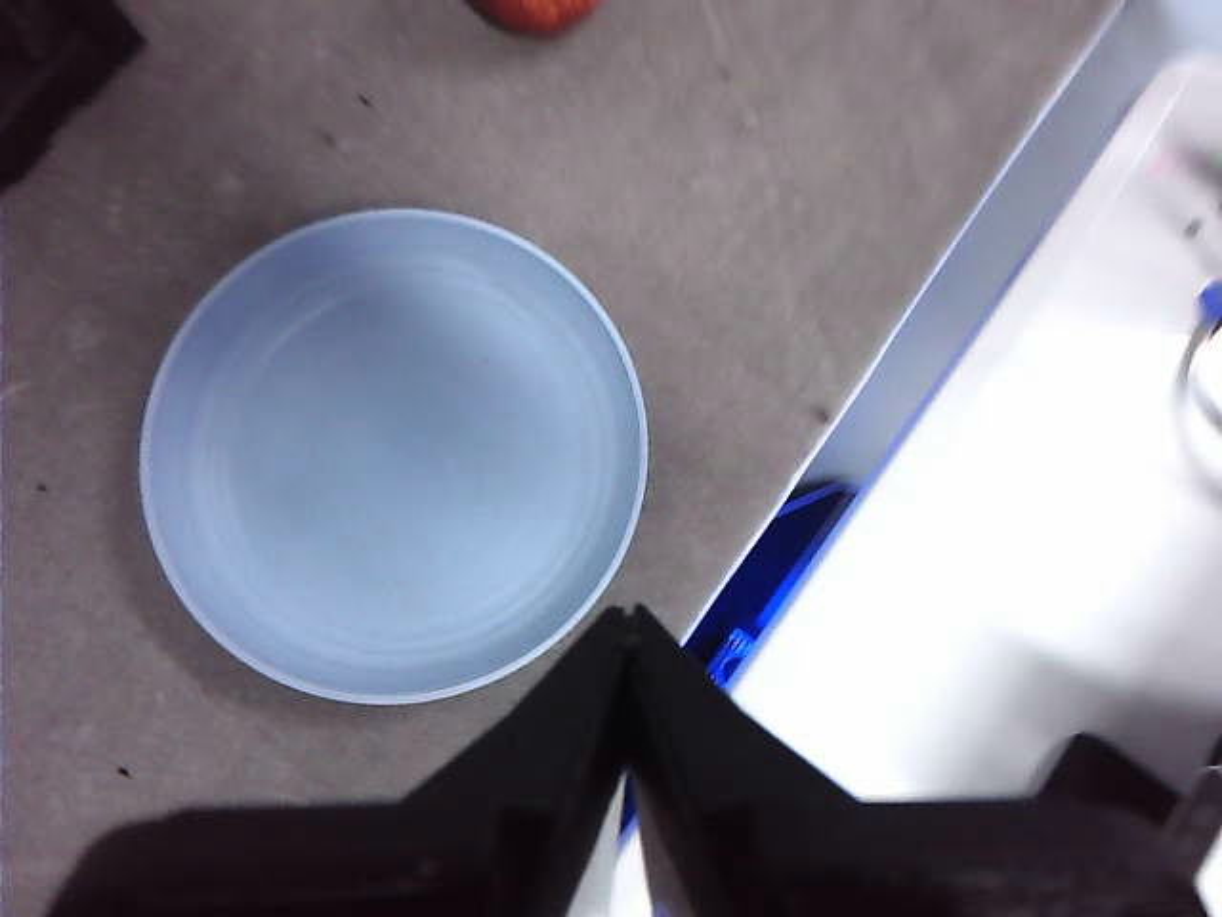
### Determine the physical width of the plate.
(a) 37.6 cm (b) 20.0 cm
b

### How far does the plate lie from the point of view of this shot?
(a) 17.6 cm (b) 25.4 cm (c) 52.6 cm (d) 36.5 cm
d

